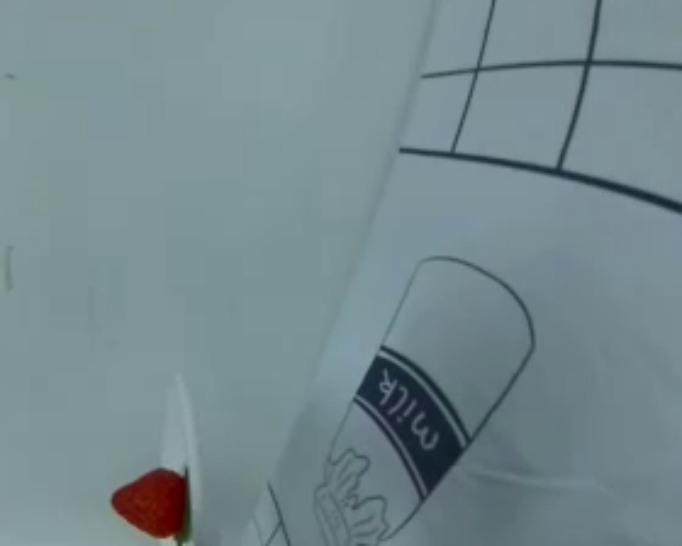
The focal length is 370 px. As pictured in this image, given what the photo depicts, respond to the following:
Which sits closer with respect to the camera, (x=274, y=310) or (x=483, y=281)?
(x=483, y=281)

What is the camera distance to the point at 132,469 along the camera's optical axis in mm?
389

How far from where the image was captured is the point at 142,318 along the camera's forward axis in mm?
324

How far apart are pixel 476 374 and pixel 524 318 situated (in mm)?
34

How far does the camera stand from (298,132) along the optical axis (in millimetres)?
322

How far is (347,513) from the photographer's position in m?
0.214

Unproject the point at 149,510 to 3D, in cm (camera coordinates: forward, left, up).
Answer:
(11.9, 7.6, -10.0)

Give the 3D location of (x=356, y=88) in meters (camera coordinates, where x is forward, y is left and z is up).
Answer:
(0.326, -0.019, 0.157)

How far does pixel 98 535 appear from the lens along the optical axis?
1.376 ft

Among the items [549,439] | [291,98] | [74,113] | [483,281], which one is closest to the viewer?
[549,439]

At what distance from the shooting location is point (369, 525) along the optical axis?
0.194m

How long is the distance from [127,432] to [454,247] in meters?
0.405

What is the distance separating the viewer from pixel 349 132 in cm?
33.6

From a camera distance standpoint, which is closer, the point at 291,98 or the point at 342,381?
the point at 342,381

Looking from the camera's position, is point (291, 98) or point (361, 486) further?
point (291, 98)

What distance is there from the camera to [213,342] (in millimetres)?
364

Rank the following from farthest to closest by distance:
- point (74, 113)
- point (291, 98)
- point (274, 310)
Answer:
point (274, 310)
point (291, 98)
point (74, 113)

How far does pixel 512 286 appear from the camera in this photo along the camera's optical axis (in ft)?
0.556

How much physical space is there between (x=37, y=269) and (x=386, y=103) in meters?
0.346

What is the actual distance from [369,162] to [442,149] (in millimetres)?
128

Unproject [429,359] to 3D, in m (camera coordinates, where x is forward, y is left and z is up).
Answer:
(0.200, -0.048, -0.044)

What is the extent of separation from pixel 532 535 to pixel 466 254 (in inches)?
5.07

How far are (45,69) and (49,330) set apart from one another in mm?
242
